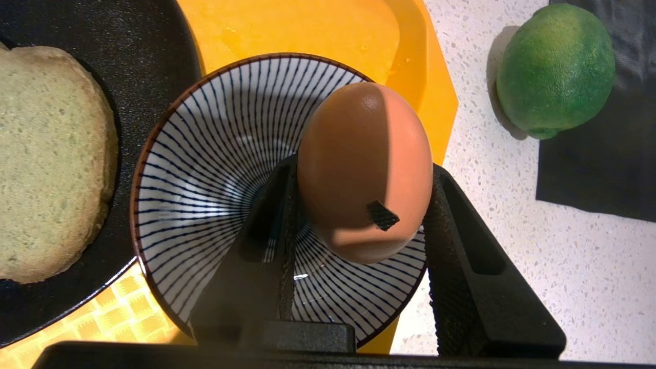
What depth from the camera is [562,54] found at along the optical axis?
19.1 centimetres

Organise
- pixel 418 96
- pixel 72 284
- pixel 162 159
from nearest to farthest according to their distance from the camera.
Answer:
pixel 162 159
pixel 72 284
pixel 418 96

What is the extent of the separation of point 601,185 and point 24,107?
36.7 cm

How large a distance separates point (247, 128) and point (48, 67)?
0.07 m

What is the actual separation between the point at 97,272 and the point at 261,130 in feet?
0.29

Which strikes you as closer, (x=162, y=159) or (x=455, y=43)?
(x=162, y=159)

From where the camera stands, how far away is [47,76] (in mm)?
122

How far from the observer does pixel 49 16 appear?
13.5 centimetres

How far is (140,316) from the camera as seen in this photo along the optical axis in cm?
14.9

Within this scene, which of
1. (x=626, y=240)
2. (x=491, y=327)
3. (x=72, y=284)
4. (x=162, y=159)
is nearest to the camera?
(x=491, y=327)

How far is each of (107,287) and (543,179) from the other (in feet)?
0.91

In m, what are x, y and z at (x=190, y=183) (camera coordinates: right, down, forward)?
(-0.051, 0.000, 0.122)

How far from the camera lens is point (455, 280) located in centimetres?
7.7

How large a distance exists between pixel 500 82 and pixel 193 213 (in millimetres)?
209

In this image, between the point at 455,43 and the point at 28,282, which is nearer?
the point at 28,282

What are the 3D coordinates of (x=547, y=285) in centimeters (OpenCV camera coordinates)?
(16.0, 7.5, 24.2)

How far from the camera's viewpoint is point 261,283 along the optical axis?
71mm

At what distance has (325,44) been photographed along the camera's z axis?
0.633ft

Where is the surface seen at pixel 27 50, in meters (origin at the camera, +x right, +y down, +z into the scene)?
(-0.112, -0.049, 0.122)

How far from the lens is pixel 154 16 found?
5.52 inches

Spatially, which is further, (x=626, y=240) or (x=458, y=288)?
(x=626, y=240)

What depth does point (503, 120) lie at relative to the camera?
23.7 cm

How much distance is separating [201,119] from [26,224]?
2.89 inches
